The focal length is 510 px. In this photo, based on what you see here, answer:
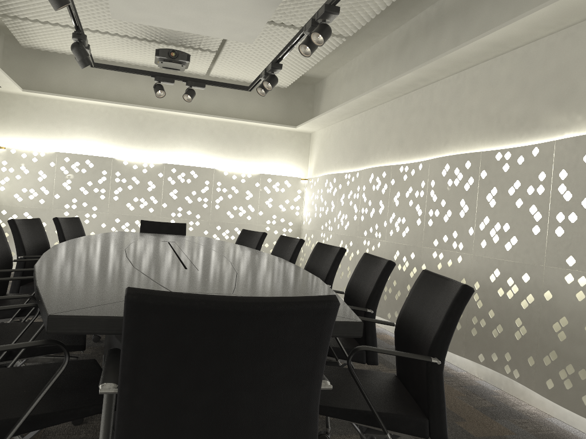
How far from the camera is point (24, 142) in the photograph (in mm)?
5788

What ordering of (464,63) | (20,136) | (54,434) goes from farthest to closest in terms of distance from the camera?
(20,136) → (464,63) → (54,434)

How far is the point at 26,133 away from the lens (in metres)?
5.79

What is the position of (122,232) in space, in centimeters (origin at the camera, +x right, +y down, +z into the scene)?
(-138, 11, 409)

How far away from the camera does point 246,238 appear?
437 centimetres

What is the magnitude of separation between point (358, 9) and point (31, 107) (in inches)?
158

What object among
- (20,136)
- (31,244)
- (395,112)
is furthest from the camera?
(20,136)

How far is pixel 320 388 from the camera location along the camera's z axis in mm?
1079

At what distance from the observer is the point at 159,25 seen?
353 cm

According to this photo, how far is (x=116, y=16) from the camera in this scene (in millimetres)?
3435

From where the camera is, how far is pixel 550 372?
2.52 meters

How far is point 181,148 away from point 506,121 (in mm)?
4184

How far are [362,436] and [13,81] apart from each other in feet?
17.0

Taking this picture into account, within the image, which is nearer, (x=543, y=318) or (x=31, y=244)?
(x=543, y=318)

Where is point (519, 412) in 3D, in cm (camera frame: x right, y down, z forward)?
(116, 99, 260)

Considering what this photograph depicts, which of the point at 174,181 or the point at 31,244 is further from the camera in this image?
the point at 174,181

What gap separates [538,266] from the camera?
2653 mm

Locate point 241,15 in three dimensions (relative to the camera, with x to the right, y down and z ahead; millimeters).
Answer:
(-325, -1298, 3221)

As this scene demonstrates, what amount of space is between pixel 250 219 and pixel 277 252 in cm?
269

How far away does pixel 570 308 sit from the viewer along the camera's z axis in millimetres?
2450

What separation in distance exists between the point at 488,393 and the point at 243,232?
2.37m

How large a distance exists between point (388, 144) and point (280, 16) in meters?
1.45
